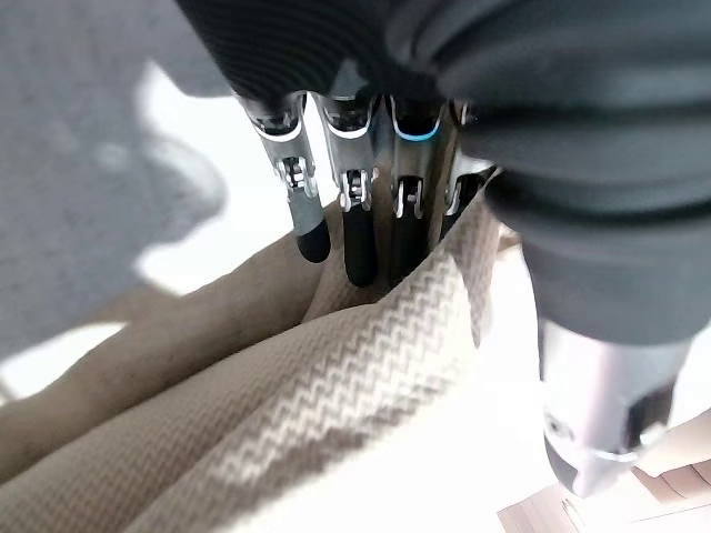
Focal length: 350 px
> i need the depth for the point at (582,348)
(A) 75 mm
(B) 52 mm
A
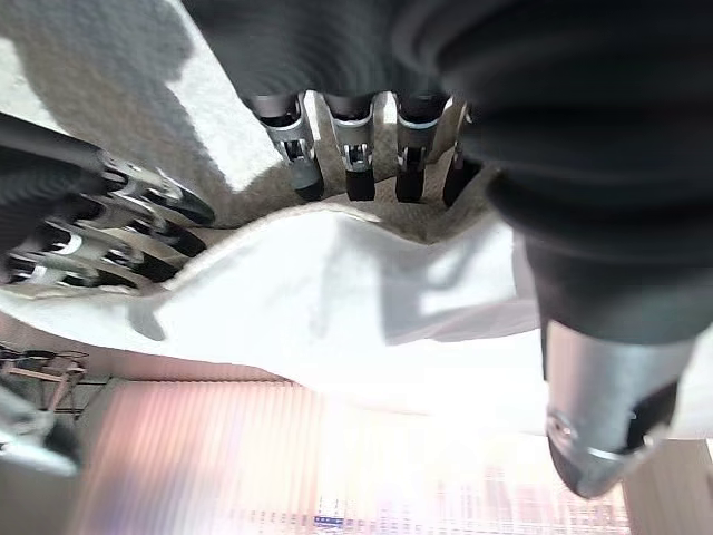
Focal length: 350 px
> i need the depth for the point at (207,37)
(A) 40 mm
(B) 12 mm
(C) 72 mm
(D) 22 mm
C
